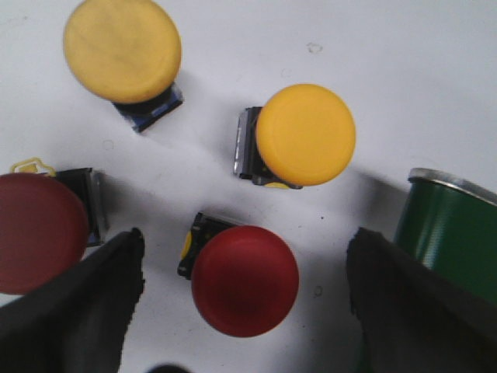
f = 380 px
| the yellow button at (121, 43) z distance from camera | 12.8 centimeters |
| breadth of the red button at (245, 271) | 3.8 centimeters |
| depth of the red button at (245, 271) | 13.4 centimeters |
